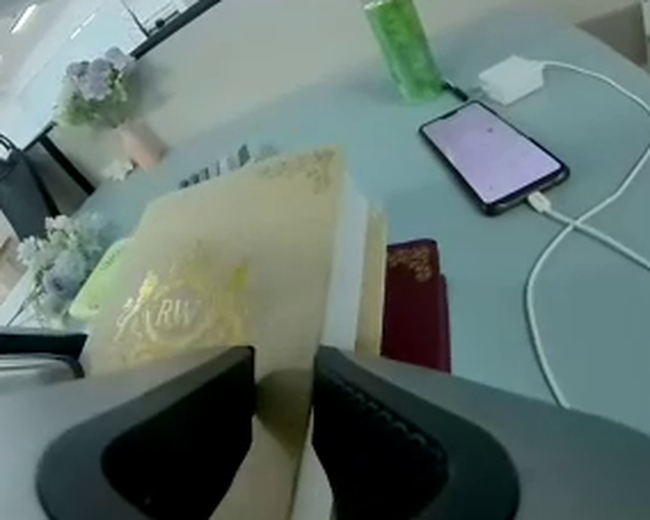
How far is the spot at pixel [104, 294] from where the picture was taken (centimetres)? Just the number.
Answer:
38.0
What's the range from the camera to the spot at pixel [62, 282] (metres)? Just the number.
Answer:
0.462
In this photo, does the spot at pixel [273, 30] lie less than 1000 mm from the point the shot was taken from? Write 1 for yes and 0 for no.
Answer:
1
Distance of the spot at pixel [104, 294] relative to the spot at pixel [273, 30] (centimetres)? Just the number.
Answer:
54.3
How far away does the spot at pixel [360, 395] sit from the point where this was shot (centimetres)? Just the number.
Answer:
8.8
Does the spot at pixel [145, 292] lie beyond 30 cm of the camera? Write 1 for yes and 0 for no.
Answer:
0
